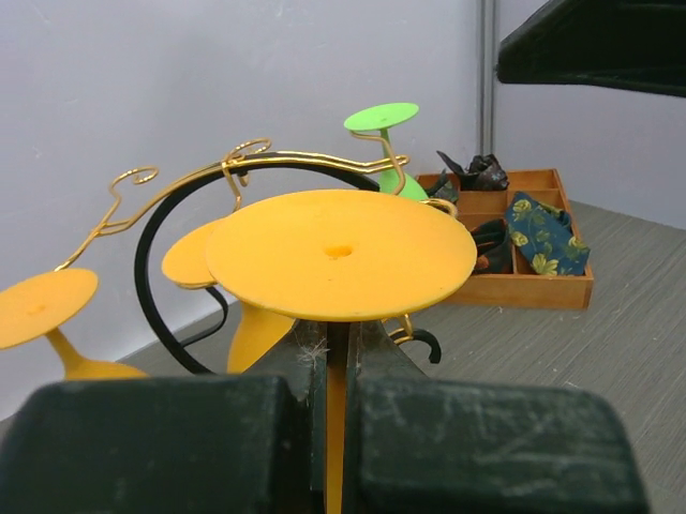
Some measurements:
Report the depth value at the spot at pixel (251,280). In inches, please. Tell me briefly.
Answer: Maybe 4.0in.
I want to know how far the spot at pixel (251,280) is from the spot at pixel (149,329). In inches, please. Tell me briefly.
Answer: roughly 23.8in
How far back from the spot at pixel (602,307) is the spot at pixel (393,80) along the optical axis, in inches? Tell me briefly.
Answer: The spot at pixel (393,80) sits 8.3in further back.
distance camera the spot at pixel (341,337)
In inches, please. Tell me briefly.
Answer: About 4.2in from the camera.
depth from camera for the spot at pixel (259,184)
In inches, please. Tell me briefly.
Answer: 25.9in.
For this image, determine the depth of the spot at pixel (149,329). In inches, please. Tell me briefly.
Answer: Estimated at 24.9in.
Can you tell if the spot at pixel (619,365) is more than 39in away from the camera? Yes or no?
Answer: No
